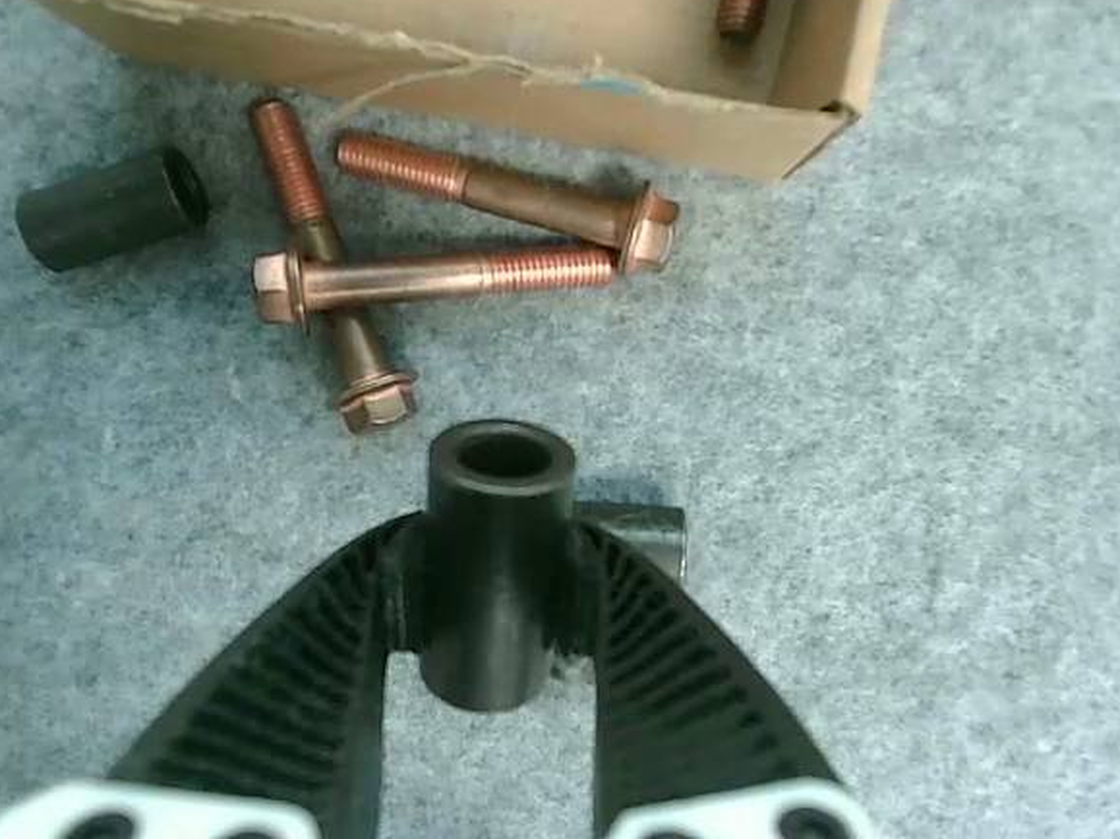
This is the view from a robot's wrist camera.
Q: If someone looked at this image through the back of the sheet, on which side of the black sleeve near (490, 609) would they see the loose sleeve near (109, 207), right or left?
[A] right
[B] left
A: [A]
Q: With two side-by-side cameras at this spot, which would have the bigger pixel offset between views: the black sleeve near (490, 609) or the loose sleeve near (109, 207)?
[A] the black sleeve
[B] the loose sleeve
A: [A]
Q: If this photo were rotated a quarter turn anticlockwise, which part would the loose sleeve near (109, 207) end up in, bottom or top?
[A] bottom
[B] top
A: [A]
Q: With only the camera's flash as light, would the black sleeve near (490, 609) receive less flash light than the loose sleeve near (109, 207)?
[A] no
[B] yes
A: [A]
